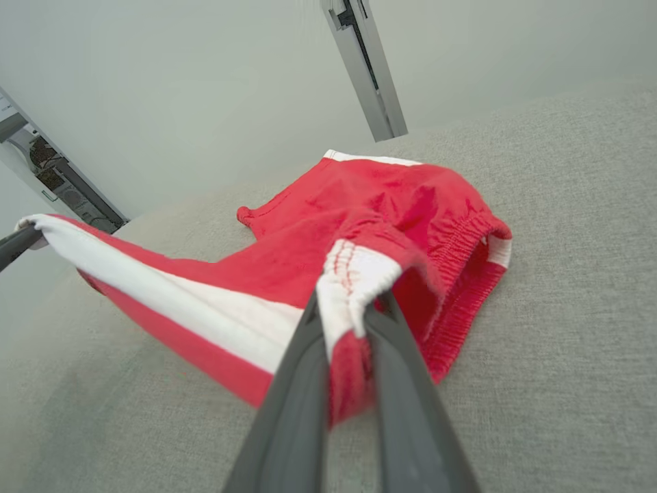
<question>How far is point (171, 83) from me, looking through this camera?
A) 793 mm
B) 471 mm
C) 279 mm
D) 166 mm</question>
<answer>A</answer>
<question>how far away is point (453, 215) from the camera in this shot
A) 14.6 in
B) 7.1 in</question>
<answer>B</answer>
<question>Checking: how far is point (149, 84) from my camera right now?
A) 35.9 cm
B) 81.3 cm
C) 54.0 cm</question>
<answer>B</answer>
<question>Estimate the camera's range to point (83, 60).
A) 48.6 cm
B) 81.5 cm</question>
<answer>B</answer>
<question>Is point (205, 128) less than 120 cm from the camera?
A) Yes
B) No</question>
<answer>A</answer>
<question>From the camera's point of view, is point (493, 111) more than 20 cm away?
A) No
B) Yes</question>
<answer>B</answer>
